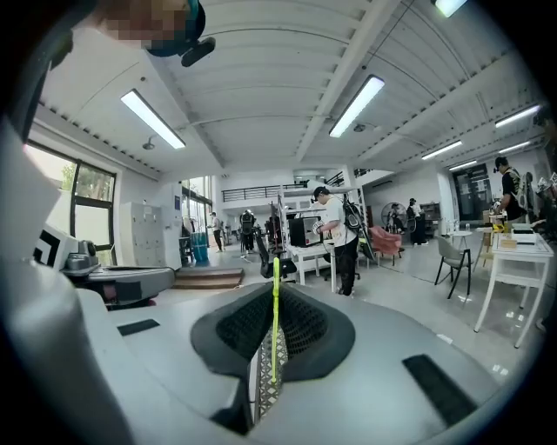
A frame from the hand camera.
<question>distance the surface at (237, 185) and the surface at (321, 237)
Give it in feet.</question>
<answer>13.0ft.</answer>
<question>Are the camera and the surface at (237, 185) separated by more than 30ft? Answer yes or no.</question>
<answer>No.</answer>
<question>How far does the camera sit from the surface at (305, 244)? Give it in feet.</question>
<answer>6.4ft.</answer>
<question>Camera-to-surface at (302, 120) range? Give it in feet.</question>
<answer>6.1ft.</answer>
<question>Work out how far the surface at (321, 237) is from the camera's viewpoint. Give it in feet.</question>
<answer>7.0ft.</answer>
